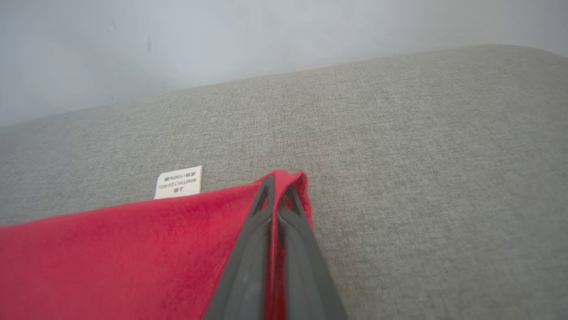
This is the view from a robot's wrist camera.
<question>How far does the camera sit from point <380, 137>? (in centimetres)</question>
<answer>around 12.2cm</answer>
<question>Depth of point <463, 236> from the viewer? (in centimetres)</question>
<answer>around 8.4cm</answer>
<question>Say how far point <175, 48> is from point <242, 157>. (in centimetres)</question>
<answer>around 27.4cm</answer>
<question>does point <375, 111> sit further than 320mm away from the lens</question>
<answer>no</answer>
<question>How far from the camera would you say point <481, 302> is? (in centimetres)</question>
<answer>around 7.0cm</answer>
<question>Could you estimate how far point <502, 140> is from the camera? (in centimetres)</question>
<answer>around 11.0cm</answer>
